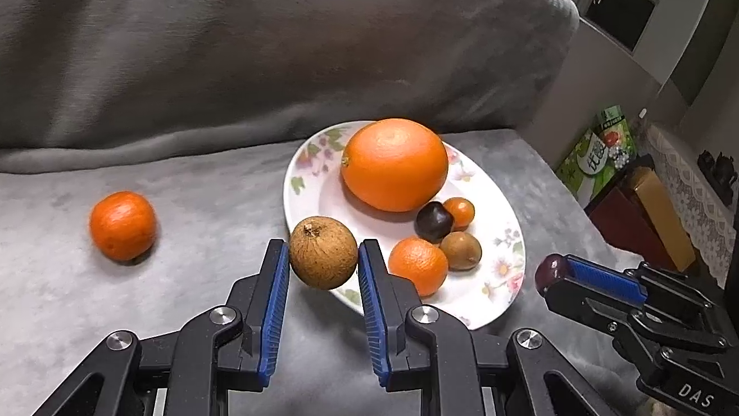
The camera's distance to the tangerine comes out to 6.2 in.
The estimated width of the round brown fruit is 1.0 in.
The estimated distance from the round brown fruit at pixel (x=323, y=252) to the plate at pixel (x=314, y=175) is 4.7 in.
